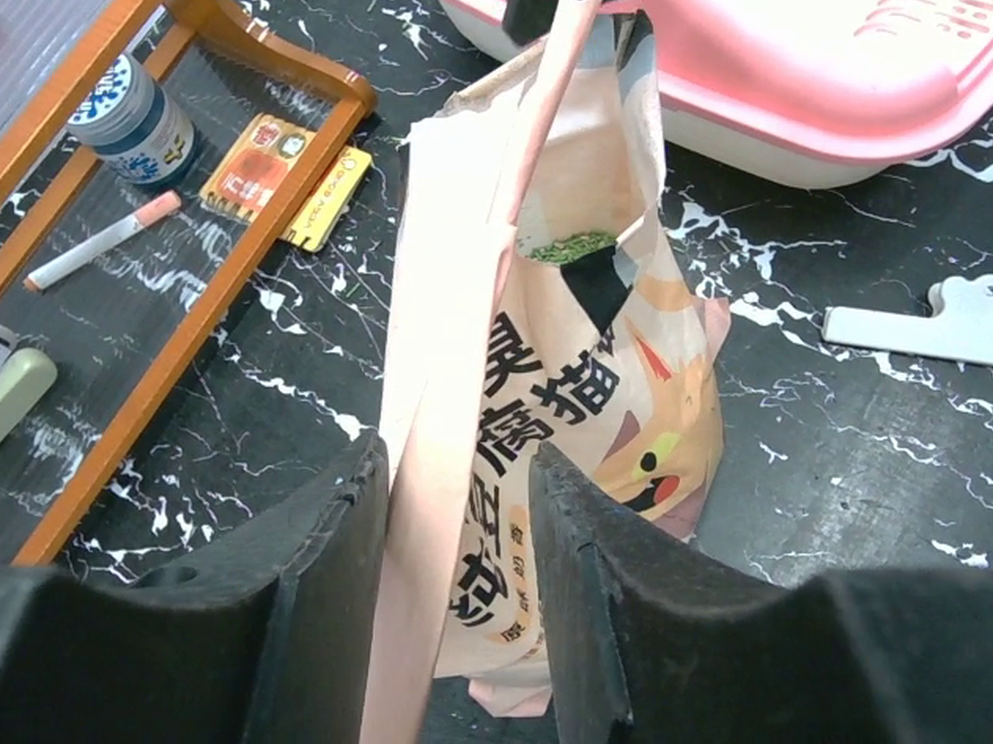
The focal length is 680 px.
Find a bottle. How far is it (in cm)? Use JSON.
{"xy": [134, 126], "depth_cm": 43.7}
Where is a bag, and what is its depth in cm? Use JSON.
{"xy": [561, 354], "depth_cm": 20.8}
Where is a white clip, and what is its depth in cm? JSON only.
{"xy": [973, 334], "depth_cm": 36.1}
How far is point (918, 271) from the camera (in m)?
0.384
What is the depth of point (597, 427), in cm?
23.1
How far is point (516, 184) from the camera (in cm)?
15.0
